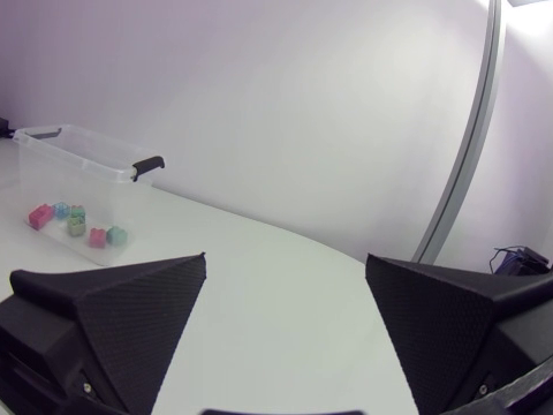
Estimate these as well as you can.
pixel (318, 311) z distance from camera:
47.9 centimetres.
pixel (142, 126)/pixel (373, 345) closer to camera:
Pixel (373, 345).
deeper object, pixel (182, 108) vs pixel (328, 371):
Pixel (182, 108).
pixel (343, 76) depth estimate:
71.7 centimetres.
pixel (485, 206) camera depth:
88.4 centimetres.
